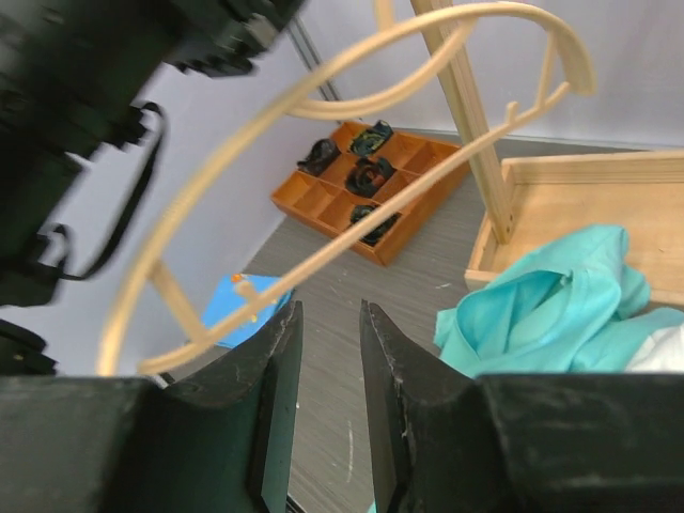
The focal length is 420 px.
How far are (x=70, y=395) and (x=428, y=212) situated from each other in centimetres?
74.0

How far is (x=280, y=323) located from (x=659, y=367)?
0.288 metres

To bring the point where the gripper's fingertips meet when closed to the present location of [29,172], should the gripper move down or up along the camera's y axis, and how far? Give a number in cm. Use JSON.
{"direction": "up", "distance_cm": 4.5}

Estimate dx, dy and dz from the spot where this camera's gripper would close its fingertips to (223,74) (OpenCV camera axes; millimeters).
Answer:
(-42, -91, 15)

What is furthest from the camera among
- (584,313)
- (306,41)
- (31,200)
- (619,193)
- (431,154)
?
(306,41)

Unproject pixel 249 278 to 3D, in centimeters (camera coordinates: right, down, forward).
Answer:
(-17.7, 3.5, 85.8)

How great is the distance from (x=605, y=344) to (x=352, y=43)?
0.736m

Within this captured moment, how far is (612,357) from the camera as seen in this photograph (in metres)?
0.346

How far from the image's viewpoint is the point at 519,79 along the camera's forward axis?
0.696 meters

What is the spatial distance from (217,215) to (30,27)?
797 mm

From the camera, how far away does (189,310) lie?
0.205 m

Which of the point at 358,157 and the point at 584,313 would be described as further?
the point at 358,157

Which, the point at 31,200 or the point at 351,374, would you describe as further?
the point at 351,374

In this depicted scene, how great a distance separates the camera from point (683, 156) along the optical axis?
21.48 inches

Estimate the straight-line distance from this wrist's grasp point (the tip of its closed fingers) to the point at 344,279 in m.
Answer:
0.606

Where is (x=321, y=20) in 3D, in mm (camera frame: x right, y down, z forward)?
(-31, -489, 847)

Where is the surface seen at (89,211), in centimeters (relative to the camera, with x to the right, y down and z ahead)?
(-42.6, -8.7, 71.9)

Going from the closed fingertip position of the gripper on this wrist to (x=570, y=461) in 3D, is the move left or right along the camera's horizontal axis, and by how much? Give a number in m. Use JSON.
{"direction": "right", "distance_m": 0.019}

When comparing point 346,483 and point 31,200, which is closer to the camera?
point 31,200

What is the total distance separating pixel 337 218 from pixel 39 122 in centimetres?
70.6

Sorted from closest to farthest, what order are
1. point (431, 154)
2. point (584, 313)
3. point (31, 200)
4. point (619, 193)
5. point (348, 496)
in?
1. point (31, 200)
2. point (584, 313)
3. point (348, 496)
4. point (619, 193)
5. point (431, 154)

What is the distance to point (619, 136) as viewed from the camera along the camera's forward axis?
67.3 cm

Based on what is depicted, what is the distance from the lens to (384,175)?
785 mm

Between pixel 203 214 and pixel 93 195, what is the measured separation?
0.210 metres

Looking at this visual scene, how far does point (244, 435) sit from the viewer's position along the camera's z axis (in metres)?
0.060

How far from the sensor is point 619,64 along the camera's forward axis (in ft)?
1.931

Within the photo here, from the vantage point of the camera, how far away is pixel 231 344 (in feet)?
2.528
